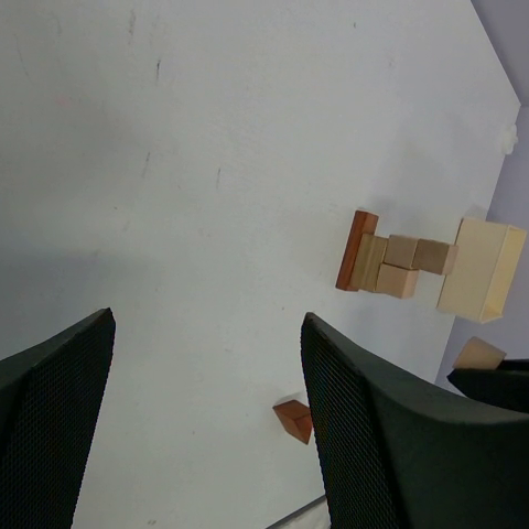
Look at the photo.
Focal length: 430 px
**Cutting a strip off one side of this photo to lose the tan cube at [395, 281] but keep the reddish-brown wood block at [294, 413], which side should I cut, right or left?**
right

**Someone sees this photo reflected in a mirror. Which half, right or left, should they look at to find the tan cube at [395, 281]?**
left

